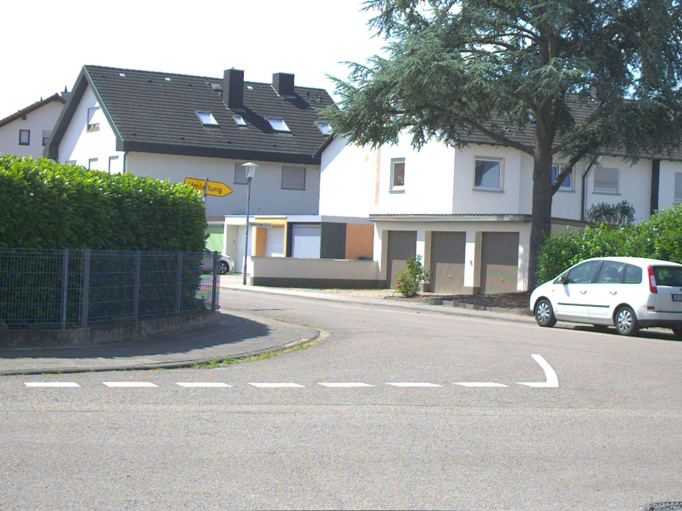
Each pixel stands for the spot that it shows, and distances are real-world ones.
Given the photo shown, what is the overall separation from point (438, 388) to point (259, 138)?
64.0 meters

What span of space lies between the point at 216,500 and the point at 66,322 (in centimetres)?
1169

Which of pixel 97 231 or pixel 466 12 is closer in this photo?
pixel 97 231

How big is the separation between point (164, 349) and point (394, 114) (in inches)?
935

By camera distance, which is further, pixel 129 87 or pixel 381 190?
pixel 129 87

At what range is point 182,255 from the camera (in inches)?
924

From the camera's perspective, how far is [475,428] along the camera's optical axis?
37.6 ft

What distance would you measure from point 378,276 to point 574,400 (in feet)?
128

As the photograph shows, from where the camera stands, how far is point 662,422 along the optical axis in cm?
1266

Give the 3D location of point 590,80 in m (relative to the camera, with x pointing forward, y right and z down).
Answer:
(39.07, 6.67, -4.67)

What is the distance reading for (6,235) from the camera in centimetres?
1875

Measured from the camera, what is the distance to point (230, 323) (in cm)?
2536

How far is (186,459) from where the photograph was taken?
9150 mm

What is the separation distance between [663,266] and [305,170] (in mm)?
51546

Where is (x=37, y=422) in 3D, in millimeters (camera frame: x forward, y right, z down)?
(10748, -2230, 1223)

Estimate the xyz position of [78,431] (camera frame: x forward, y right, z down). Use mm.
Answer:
(10343, -1858, 1240)

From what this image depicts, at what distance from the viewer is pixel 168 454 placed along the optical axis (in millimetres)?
9338

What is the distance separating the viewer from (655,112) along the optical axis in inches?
1468

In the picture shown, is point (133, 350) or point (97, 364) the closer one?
point (97, 364)

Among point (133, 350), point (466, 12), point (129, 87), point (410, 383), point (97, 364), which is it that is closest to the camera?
point (410, 383)

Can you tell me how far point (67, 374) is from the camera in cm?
1585

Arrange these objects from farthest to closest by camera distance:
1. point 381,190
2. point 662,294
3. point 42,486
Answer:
1. point 381,190
2. point 662,294
3. point 42,486

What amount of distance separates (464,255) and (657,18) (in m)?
12.9
